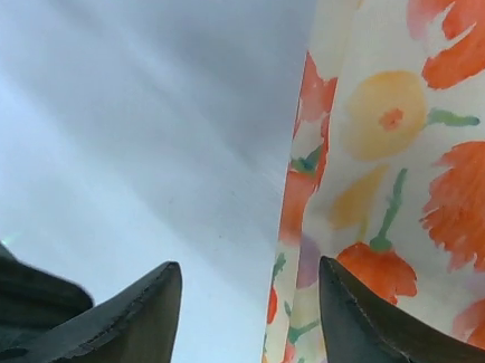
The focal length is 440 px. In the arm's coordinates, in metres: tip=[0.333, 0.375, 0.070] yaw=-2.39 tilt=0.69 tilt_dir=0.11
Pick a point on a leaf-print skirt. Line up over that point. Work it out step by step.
Leaf-print skirt: pixel (455, 163)
Spot straight below the gripper: (286, 237)
Gap right in the image ≈ 0.054 m
Gap up in the image ≈ 0.040 m
Image right, in the arm's axes = (cos(yaw), sin(yaw)) = (cos(-2.39), sin(-2.39)) = (-0.731, -0.683)
Image up, in the arm's axes = (-sin(yaw), cos(yaw)) = (0.683, -0.731)
Move = gap right × image right + gap up × image up = 0.054 × (-0.731, -0.683) + 0.040 × (0.683, -0.731) = (-0.012, -0.066) m
New position = tip + move = (0.333, 0.375) + (-0.012, -0.066) = (0.321, 0.309) m
Length of the move = √((-0.012)² + (-0.066)²) = 0.067 m
Lined up to begin with (within 0.02 m)? 0.067 ≥ 0.02, so no
